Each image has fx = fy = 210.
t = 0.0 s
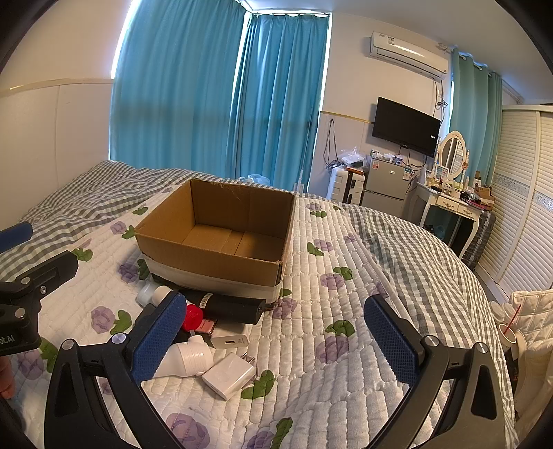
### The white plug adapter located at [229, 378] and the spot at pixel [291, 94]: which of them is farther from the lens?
spot at pixel [291, 94]

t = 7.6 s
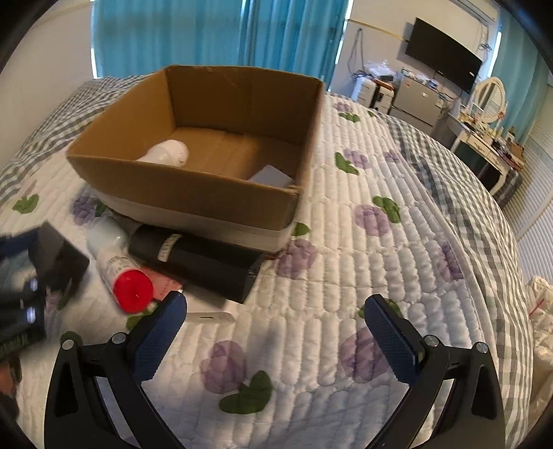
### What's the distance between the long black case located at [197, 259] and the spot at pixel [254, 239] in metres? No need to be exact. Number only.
0.05

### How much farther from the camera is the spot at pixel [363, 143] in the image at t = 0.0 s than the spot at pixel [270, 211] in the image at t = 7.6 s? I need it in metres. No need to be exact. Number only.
1.78

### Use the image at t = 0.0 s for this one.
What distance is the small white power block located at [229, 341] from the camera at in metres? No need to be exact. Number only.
0.25

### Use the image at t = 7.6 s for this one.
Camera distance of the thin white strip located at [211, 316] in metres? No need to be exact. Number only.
0.16

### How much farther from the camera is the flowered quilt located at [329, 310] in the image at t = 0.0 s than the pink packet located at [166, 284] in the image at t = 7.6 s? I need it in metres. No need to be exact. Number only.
0.12

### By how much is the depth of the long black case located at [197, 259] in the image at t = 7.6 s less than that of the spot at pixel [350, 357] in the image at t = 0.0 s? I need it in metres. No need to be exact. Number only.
0.03

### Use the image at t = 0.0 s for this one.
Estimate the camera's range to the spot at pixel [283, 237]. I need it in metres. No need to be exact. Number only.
0.45

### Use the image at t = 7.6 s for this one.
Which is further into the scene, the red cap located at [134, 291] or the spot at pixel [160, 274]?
spot at pixel [160, 274]

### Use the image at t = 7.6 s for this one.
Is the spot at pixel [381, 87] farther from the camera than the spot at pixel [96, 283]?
Yes.

